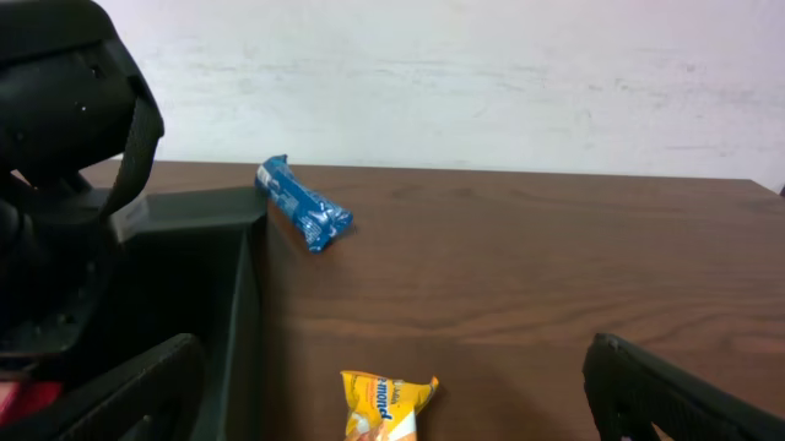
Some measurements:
Query: left/right distance from the fingertips to the blue snack packet at pixel 317,214
(Unit: inches)
Result: 3.1 to the left
Query: how far in front of the tool tip is the blue snack packet at pixel 317,214, along the approach
(Unit: inches) Digits only.
Result: 12.4
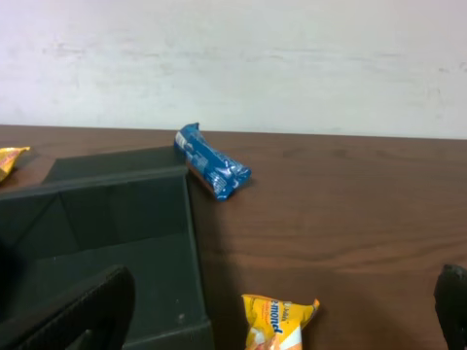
Query: left/right distance from the fingertips to the blue snack packet at pixel 223,173
(Unit: inches)
Result: 3.1 to the left
Query: how far in front of the tool tip is the blue snack packet at pixel 223,173, along the approach
(Unit: inches) Digits only.
Result: 12.3
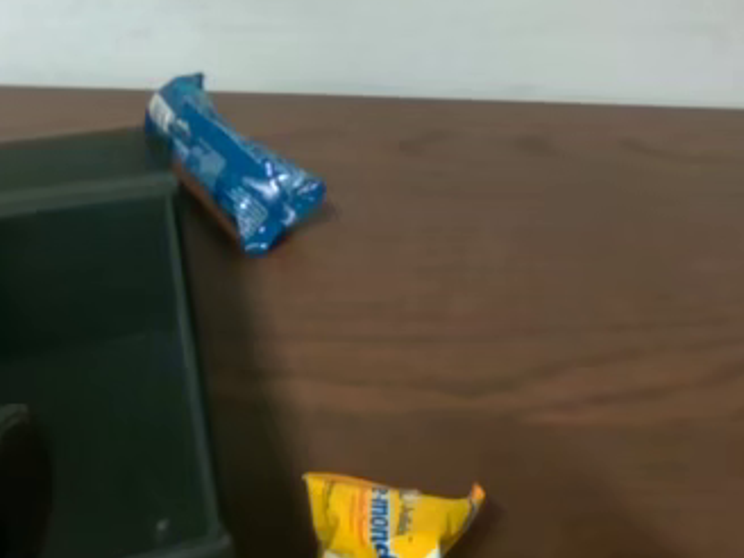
Query: left/right distance from the fingertips to the blue snack packet at pixel 255,184
(Unit: inches)
Result: 3.2 to the left
Query: how far in front of the tool tip is the blue snack packet at pixel 255,184, along the approach
(Unit: inches) Digits only.
Result: 12.4
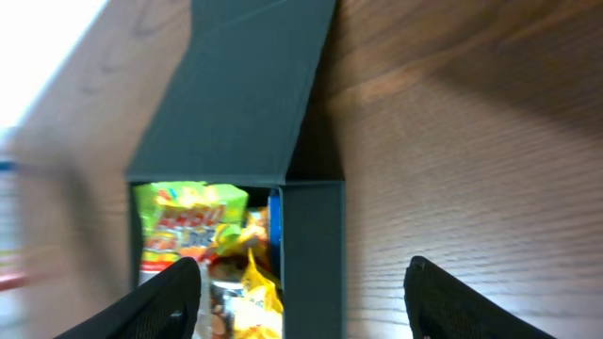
Query: left/right distance from the fingertips to the lid at pixel 227,128
(Unit: inches)
Result: 2.2 to the left
Query: how far in front of the tool tip is the lid at pixel 227,128, along the approach
(Unit: inches) Digits only.
Result: 6.3
